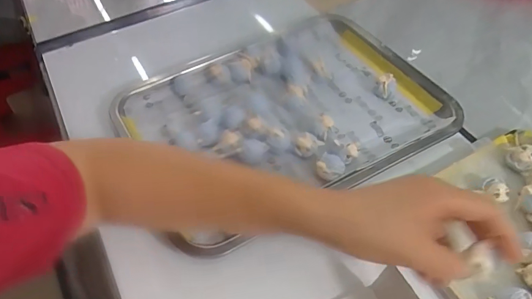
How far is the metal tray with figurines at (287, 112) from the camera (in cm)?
47.1
